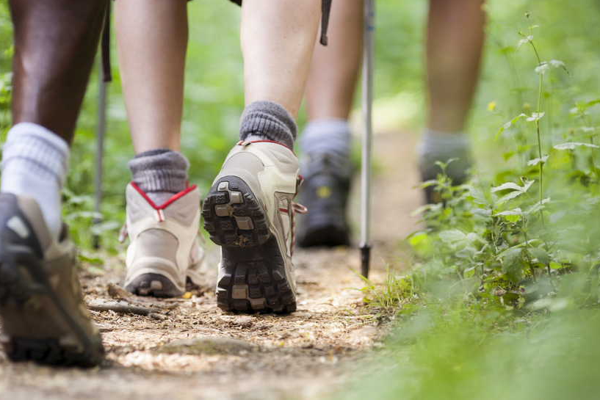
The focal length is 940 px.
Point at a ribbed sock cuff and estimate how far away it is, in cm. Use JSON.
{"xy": [37, 152], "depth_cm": 109.7}
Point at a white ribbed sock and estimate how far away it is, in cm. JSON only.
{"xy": [37, 169], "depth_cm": 109.6}
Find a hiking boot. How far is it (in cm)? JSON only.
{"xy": [255, 227], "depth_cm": 135.5}
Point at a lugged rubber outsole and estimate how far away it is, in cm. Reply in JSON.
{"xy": [23, 302], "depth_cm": 105.6}
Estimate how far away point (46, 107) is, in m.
1.11
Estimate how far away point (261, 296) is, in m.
1.44
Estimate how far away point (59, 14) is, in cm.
112.3
